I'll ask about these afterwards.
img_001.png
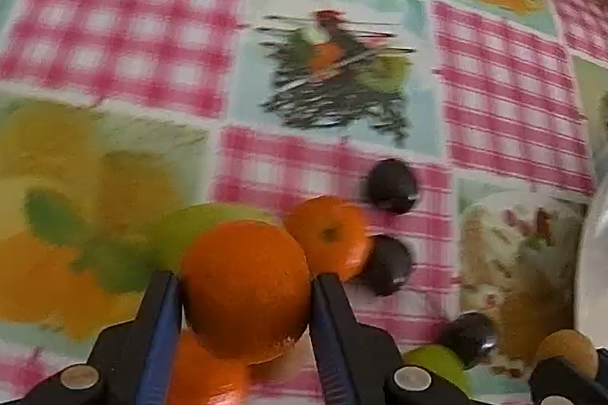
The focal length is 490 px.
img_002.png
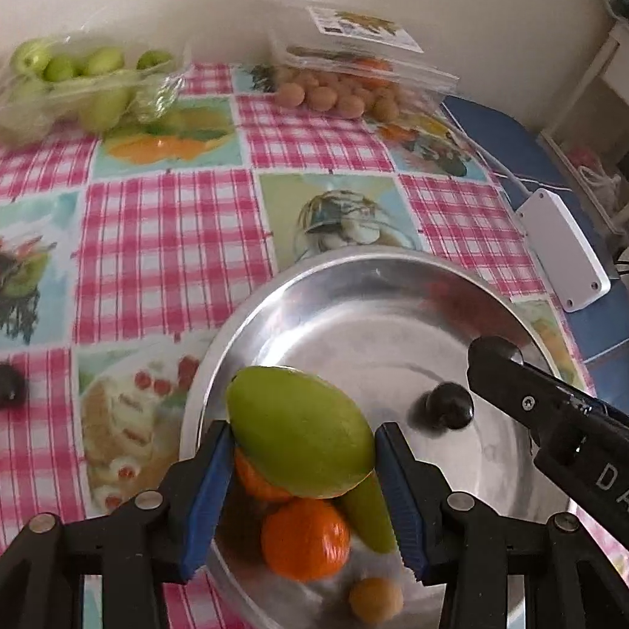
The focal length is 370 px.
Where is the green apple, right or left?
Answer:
left
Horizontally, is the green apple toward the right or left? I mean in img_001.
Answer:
left
